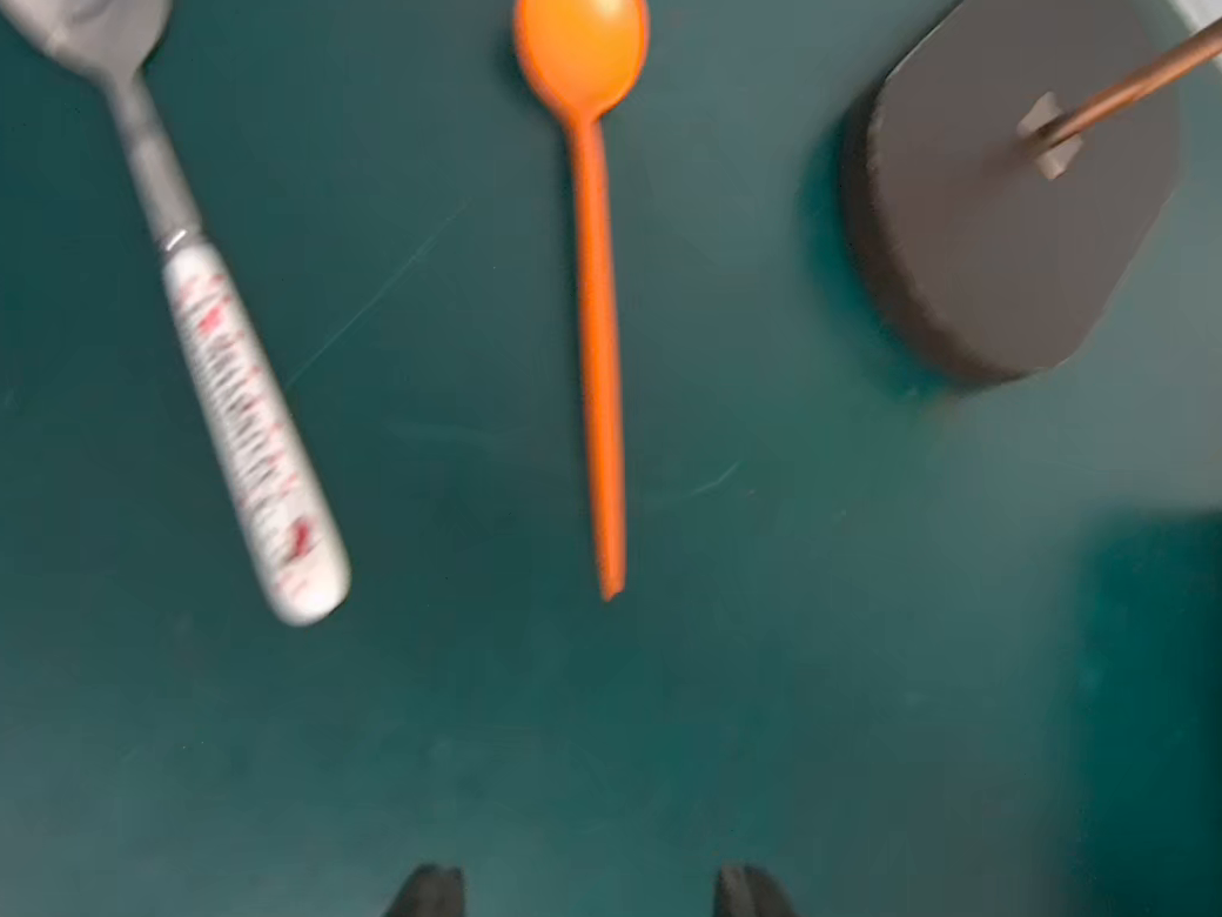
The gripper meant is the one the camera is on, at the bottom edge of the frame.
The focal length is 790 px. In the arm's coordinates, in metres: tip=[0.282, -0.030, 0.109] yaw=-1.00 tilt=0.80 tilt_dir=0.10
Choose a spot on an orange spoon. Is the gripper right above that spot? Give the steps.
Orange spoon: at (578, 11)
Where the gripper would land: (411, 794)
Offset right in the image ~ 0.033 m
Offset up in the image ~ 0.196 m
Image right, in the arm's axes = (cos(yaw), sin(yaw)) = (cos(-1.00), sin(-1.00)) = (0.540, -0.841)
Image up, in the arm's axes = (-sin(yaw), cos(yaw)) = (0.841, 0.540)
Move = offset right * image right + offset up * image up = 0.033 * (0.540, -0.841) + 0.196 * (0.841, 0.540) = (0.183, 0.078) m
Goal = tip + move = (0.282, -0.030) + (0.183, 0.078) = (0.465, 0.048) m
Length of the move = sqrt(0.183**2 + 0.078**2) = 0.199 m
Lined up (within 0.02 m)? 0.199 >= 0.02, so no
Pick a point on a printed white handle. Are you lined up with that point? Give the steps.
Printed white handle: at (257, 442)
Where the gripper would land: (411, 794)
Offset right in the image ~ -0.040 m
Offset up in the image ~ 0.072 m
Image right, in the arm's axes = (cos(yaw), sin(yaw)) = (cos(-1.00), sin(-1.00)) = (0.540, -0.841)
Image up, in the arm's axes = (-sin(yaw), cos(yaw)) = (0.841, 0.540)
Move = offset right * image right + offset up * image up = -0.040 * (0.540, -0.841) + 0.072 * (0.841, 0.540) = (0.039, 0.073) m
Goal = tip + move = (0.282, -0.030) + (0.039, 0.073) = (0.321, 0.043) m
Length of the move = sqrt(0.039**2 + 0.073**2) = 0.083 m
Lined up (within 0.02 m)? 0.083 >= 0.02, so no
